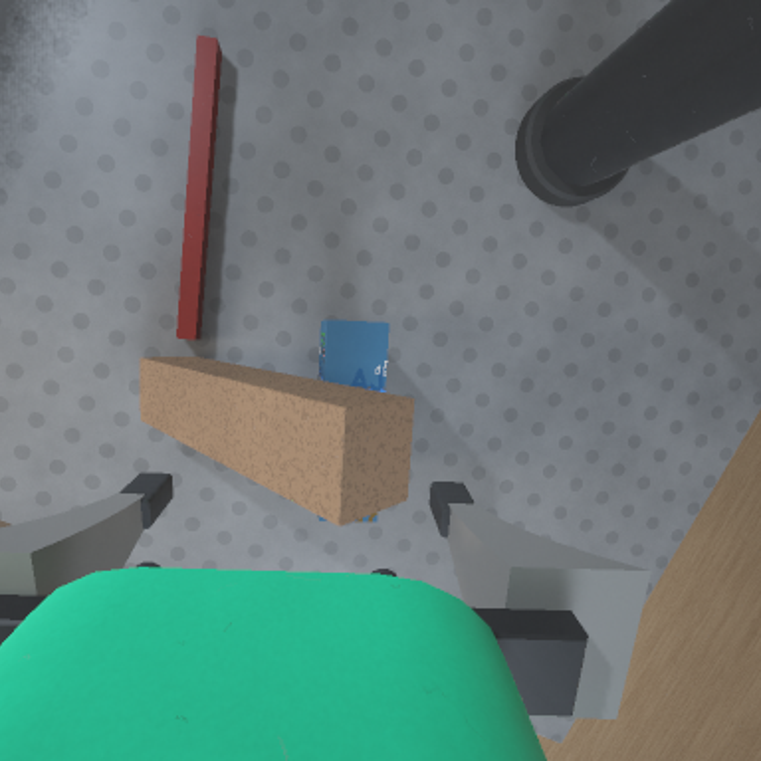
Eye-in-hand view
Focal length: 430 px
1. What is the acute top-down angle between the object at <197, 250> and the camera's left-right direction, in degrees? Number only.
83
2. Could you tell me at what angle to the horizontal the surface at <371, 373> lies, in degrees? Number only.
0
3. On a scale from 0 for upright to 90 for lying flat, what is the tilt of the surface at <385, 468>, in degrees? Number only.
51
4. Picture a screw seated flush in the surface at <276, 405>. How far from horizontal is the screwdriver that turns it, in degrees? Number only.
39
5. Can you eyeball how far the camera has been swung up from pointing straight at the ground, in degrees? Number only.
12
